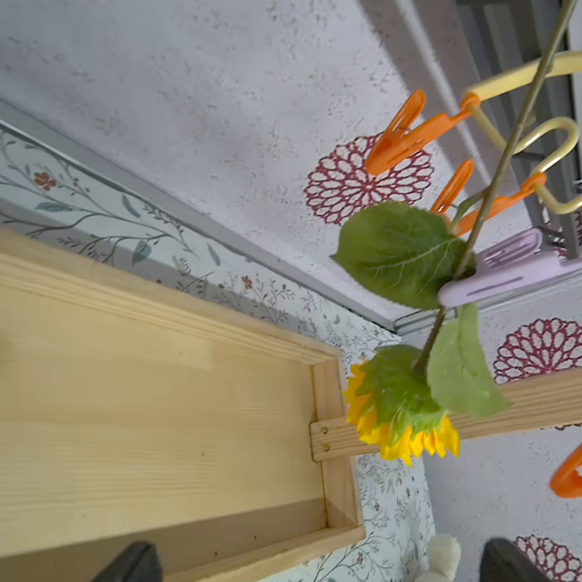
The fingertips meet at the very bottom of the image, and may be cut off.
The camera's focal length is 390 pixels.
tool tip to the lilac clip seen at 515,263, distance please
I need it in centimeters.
~16.4 cm
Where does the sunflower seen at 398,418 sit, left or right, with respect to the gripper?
Right
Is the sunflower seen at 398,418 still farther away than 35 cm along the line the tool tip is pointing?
No
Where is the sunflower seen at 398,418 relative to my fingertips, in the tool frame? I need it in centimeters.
4.4 cm to the right, then 6.9 cm down, then 14.2 cm forward
